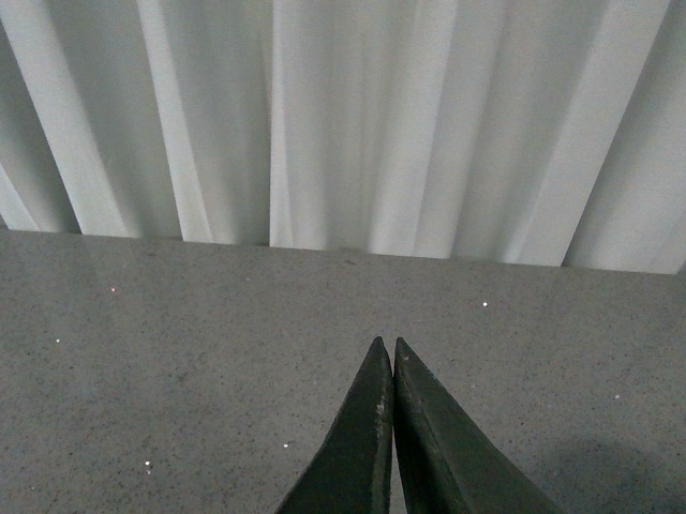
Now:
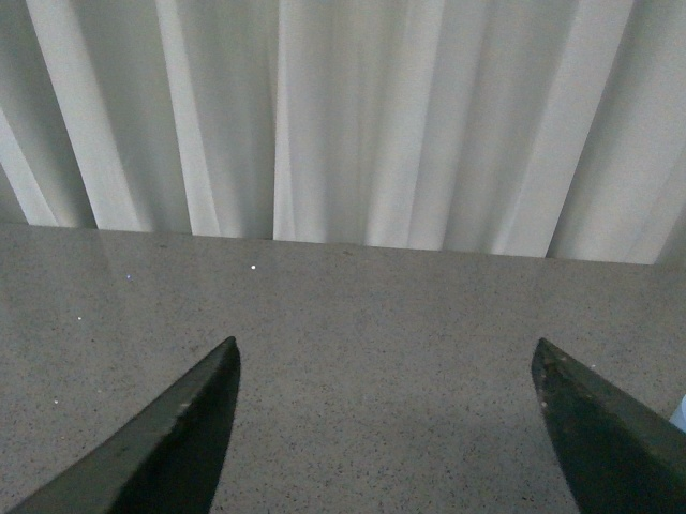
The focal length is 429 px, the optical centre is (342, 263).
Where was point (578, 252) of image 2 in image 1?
[596, 260]
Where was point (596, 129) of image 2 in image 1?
[623, 129]
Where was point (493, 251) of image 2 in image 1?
[506, 259]
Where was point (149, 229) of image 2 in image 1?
[137, 234]
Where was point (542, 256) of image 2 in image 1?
[558, 265]
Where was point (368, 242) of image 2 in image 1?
[371, 249]
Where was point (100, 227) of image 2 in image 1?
[84, 232]
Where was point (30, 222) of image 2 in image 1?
[9, 226]
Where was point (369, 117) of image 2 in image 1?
[373, 116]
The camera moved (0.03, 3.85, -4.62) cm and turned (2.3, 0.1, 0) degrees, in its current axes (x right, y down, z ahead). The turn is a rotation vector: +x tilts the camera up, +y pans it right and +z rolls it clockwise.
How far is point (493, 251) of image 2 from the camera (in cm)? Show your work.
Same point in image 1: (506, 259)
Lens distortion: small
With the camera's turn undone = (506, 259) rotated by (-2.3, -0.1, 0) degrees = (505, 276)
Shift in y = 276 - 251 = 25 px
Pixels from centre = 276 - 263 = 13 px
Depth = (focal length × move down - pixels from centre × move ahead) / shift = (429 × 3.85 - 13 × (-4.62)) / 25 = (1651.65 - (-60.06)) / 25 = 1711.71 / 25 = 68.5 cm
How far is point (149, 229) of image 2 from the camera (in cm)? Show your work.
Same point in image 1: (137, 234)
Lens distortion: small
With the camera's turn undone = (137, 234) rotated by (-2.3, -0.1, 0) degrees = (136, 251)
Shift in y = 251 - 229 = 22 px
Pixels from centre = 251 - 263 = -12 px
Depth = (focal length × move down - pixels from centre × move ahead) / shift = (429 × 3.85 - (-12) × (-4.62)) / 22 = (1651.65 - 55.44) / 22 = 1596.21 / 22 = 72.6 cm
